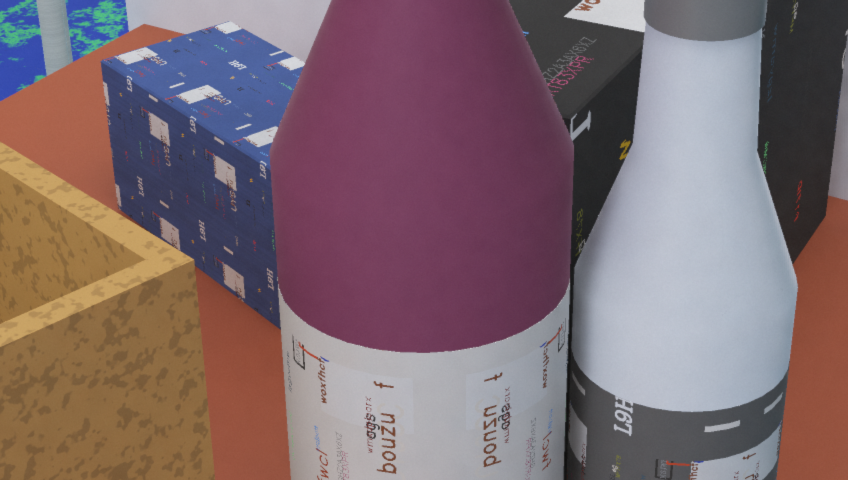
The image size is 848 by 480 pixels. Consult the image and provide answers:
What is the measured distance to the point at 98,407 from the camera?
410 mm

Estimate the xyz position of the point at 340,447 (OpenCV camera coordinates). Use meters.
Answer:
(-0.021, 0.053, 0.437)

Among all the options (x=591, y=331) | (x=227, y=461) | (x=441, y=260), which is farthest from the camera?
(x=227, y=461)

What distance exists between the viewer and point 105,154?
83.2 centimetres

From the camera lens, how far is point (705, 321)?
0.438 meters

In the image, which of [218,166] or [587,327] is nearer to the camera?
[587,327]

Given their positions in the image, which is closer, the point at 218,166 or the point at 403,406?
the point at 403,406

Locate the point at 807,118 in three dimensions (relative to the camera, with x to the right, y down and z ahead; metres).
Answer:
(0.155, -0.049, 0.696)

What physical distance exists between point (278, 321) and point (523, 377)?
0.278 metres

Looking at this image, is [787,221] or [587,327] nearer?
[587,327]

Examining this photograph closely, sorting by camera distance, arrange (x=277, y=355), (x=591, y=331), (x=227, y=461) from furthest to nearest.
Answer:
1. (x=277, y=355)
2. (x=227, y=461)
3. (x=591, y=331)

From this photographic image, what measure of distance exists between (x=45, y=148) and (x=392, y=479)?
0.453 m

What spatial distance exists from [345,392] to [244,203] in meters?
0.268

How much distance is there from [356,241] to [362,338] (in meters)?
0.027

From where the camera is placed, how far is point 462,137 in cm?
39.5

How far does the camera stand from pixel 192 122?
69.6 centimetres

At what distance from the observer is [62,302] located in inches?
15.69

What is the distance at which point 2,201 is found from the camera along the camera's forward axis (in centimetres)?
46.3

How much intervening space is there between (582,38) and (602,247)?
8.1 cm

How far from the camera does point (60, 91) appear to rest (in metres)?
0.894

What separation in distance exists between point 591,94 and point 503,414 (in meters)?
0.097

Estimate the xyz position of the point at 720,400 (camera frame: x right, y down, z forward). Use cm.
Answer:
(7.8, 4.2, 45.0)

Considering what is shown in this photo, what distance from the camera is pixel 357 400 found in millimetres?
426
